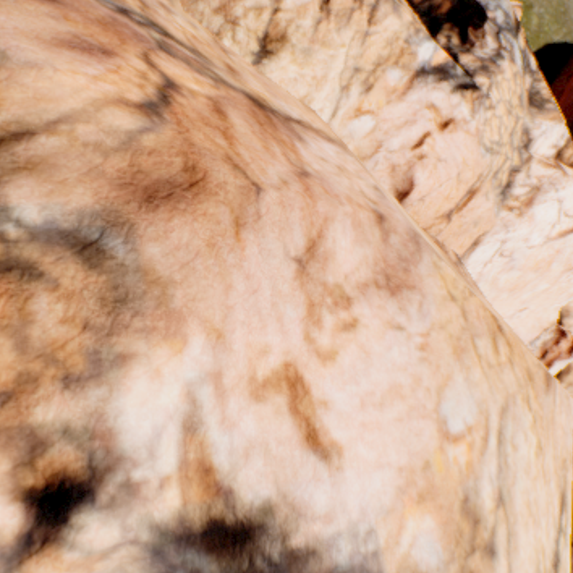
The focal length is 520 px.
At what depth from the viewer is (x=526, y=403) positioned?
4728 mm

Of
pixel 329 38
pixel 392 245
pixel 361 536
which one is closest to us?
pixel 361 536

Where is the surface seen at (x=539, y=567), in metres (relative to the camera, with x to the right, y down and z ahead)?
(1.93, 2.18, 4.30)

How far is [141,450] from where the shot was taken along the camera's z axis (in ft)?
6.41

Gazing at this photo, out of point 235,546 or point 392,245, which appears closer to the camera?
point 235,546

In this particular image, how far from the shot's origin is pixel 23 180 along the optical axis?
2.09m

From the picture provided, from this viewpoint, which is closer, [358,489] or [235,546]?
[235,546]

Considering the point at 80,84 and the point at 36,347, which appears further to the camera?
the point at 80,84

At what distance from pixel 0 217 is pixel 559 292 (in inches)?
400

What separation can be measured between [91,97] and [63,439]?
60.9 inches

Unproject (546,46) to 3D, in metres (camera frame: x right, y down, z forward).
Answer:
(6.24, -5.90, 13.54)

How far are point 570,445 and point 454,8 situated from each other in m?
5.89

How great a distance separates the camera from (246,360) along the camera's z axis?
8.01 feet

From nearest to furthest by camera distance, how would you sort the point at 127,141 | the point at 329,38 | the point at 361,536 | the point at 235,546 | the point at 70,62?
the point at 235,546 < the point at 127,141 < the point at 70,62 < the point at 361,536 < the point at 329,38

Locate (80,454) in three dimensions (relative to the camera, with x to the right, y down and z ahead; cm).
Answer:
(-78, 63, 187)

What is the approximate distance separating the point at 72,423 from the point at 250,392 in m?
0.85

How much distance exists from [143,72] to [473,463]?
11.0ft

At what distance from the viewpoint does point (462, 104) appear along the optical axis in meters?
6.61

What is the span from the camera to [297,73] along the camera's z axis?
5.70m

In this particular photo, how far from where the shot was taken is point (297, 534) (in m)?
2.43

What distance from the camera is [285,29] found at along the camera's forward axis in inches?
221

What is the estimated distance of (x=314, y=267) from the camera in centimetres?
297

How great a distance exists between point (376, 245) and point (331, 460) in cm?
151
